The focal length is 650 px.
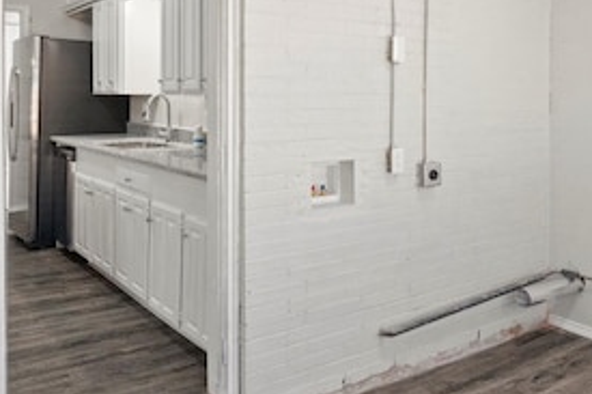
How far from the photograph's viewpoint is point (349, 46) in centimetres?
299

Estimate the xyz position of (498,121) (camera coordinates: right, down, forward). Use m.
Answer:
(1.16, -0.43, 3.61)

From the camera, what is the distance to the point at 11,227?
650 centimetres

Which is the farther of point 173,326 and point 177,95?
point 177,95

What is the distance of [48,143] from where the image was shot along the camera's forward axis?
5.95 meters

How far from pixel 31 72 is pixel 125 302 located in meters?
2.68

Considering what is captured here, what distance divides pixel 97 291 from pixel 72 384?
1476mm

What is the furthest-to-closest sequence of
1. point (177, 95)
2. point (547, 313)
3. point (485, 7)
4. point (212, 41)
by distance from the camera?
point (177, 95)
point (547, 313)
point (485, 7)
point (212, 41)

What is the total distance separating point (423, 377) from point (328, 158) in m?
1.25

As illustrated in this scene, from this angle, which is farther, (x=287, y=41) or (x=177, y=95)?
(x=177, y=95)

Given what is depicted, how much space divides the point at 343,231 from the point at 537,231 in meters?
1.49

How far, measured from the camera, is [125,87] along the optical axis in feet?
18.1

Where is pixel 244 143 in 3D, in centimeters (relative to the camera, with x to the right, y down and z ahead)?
(-21, -24, 277)

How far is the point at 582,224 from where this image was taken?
3800mm

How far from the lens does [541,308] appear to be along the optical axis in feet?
13.2

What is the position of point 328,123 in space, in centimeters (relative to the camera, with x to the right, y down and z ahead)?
(15, -34, 299)

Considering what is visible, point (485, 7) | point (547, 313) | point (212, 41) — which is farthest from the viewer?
point (547, 313)

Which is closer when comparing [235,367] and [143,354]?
[235,367]

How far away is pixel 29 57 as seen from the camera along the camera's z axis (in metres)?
6.10

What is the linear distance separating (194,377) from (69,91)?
3661 mm

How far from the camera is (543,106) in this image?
3.82m

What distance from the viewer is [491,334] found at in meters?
3.80

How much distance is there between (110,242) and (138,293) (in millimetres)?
615
